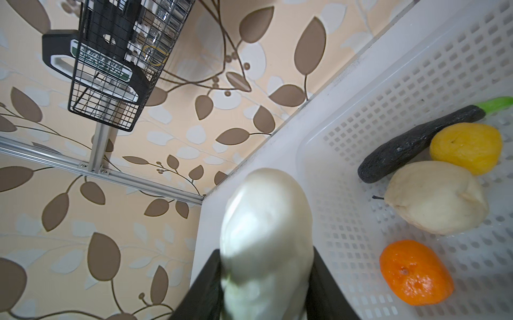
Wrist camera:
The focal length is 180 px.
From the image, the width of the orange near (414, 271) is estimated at 6cm.
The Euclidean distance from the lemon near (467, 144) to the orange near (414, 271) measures 13cm.
